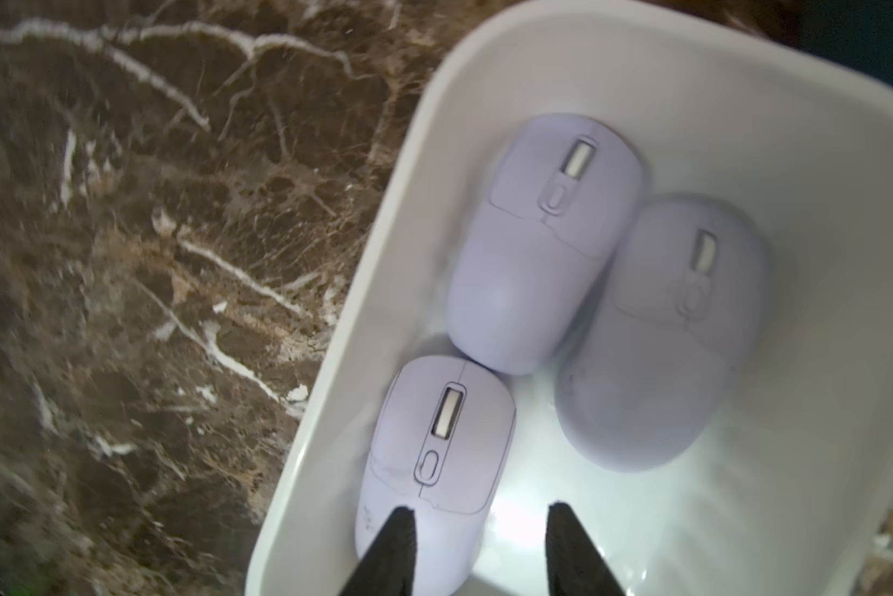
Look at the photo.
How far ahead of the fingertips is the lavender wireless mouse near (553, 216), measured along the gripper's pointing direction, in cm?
Approx. 7.8 centimetres.
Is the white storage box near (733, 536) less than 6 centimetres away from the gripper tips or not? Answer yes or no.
No.
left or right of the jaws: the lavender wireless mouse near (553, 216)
Right.
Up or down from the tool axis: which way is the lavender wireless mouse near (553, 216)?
Up.
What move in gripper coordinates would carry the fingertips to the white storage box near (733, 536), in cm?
Right 10.0 centimetres, down 4.9 centimetres, forward 3.1 centimetres.
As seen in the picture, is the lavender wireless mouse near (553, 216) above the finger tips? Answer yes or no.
Yes.
